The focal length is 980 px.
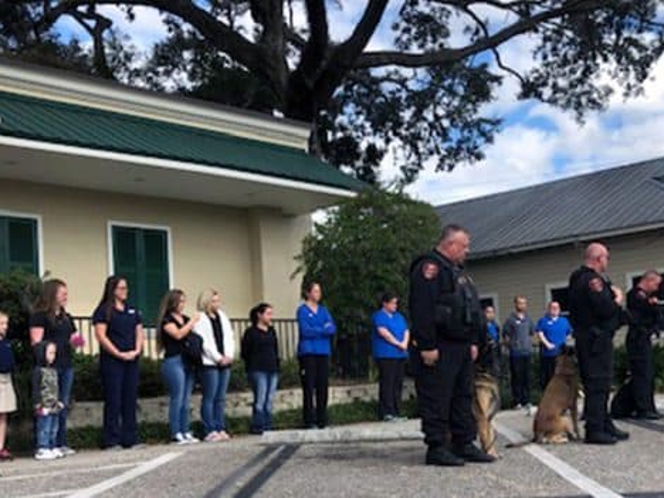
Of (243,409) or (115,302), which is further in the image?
(243,409)

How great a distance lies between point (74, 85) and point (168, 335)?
5.84 metres

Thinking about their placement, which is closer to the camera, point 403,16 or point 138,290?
point 138,290

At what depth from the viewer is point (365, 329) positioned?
15.5 meters

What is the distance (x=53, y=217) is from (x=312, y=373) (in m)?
5.55

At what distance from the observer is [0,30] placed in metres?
25.2

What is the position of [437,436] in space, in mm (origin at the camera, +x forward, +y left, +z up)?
(7476, -807, -1431)

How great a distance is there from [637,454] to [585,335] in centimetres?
120

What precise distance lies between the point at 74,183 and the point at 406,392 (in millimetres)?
6030

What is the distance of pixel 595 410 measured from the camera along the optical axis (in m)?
8.48

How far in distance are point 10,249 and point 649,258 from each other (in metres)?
13.6

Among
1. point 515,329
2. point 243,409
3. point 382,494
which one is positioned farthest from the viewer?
point 515,329

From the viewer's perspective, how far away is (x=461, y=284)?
7586 millimetres

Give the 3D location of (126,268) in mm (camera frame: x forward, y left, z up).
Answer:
(16222, 3306, -322)

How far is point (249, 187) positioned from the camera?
16.1 metres

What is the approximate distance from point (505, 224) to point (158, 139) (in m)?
12.9

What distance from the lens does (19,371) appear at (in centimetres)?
1151

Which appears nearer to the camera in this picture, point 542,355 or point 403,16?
point 542,355

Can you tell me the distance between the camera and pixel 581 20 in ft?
77.1

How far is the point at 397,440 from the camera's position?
9541 mm

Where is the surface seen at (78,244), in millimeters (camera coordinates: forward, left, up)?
(15675, 3933, 66)

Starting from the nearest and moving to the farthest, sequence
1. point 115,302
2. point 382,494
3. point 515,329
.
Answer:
point 382,494
point 115,302
point 515,329

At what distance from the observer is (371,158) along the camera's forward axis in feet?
90.0
